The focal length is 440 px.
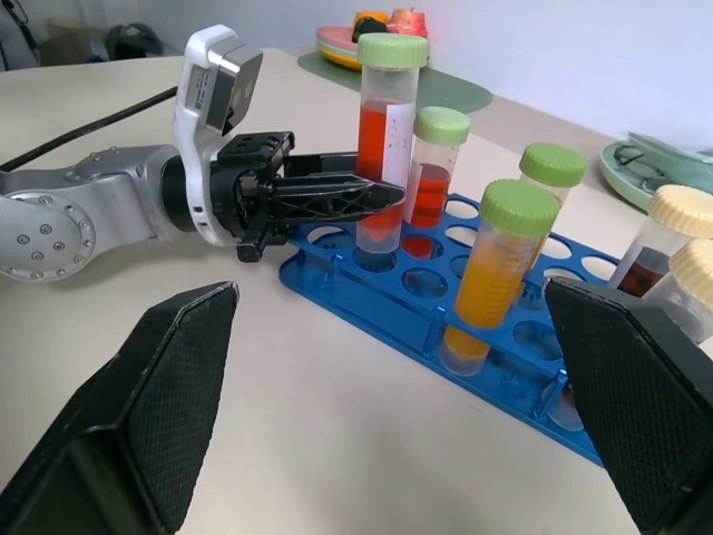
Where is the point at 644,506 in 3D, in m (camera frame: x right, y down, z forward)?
(0.046, 0.038, 0.067)

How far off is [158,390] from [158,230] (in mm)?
234

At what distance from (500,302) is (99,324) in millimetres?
244

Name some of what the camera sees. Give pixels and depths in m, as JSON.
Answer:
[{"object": "red-filled test tube", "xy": [383, 155], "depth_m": 0.237}]

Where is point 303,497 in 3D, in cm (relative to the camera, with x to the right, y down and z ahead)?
(-2.1, 11.4, 21.1)

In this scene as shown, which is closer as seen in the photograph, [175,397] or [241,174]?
[175,397]

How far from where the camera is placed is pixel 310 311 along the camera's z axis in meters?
0.309

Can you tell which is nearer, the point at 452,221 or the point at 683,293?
the point at 683,293

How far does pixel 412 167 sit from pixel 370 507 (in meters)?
0.195

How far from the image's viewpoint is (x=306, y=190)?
0.796 ft

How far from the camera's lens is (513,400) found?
0.848 feet

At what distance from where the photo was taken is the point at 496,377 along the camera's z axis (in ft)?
0.883

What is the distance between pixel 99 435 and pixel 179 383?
16 mm

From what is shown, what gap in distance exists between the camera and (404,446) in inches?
9.30

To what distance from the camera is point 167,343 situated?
6.9 centimetres

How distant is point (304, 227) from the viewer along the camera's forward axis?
0.940 feet

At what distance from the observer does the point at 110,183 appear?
250mm

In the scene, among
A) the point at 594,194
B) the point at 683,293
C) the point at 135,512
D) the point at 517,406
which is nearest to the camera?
the point at 135,512
